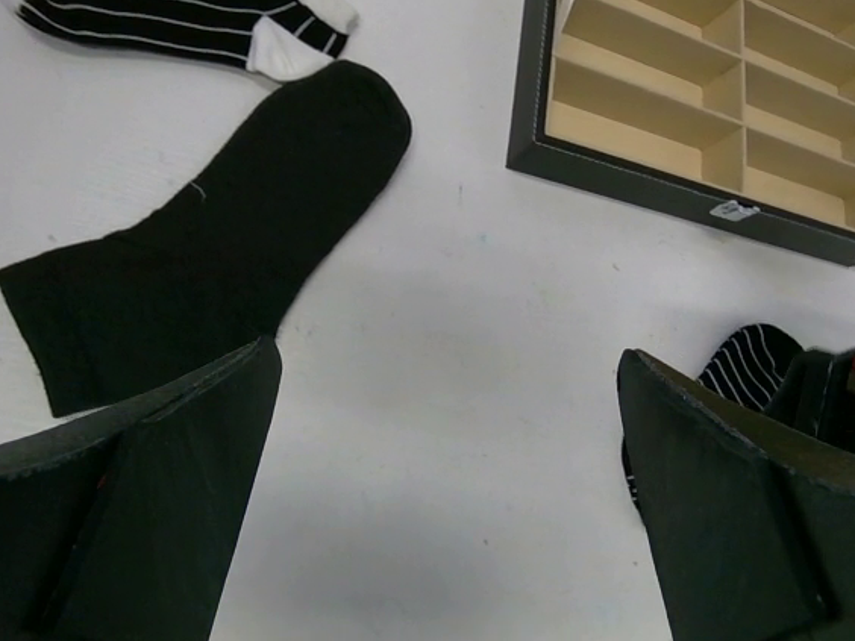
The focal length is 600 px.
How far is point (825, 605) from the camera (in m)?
0.07
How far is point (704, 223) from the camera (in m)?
0.46
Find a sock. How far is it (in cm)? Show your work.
Location: (125, 311)
Edges: (38, 366), (409, 125)
Size in the image = √((409 - 38)² + (366 - 125)²) = 442 px
Real size ≈ 24.0 cm
Distance = focal length × real size / size in the image = 600 × 24.0 / 442 = 32.6 cm
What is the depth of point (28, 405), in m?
0.29
